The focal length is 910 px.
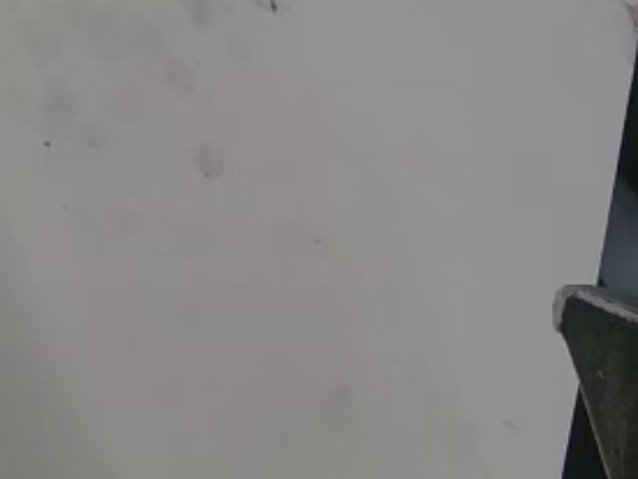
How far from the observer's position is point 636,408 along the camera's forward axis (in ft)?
0.30

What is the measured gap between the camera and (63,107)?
0.16 meters

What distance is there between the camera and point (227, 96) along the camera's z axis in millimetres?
194

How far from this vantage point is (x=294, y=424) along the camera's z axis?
18.0 centimetres

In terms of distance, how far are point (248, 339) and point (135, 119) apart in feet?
0.16

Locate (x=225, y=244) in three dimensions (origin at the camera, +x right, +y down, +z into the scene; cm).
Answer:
(-2.0, 0.1, 18.4)

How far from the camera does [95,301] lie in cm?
15.7

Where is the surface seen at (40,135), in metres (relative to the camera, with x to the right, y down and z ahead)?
(-0.050, -0.019, 0.158)

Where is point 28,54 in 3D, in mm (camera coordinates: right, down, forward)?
(-54, -34, 161)

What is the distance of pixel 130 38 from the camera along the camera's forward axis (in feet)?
0.59

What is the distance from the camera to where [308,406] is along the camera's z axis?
184mm

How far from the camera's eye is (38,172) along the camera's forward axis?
0.512 feet

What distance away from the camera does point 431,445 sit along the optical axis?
0.667 feet
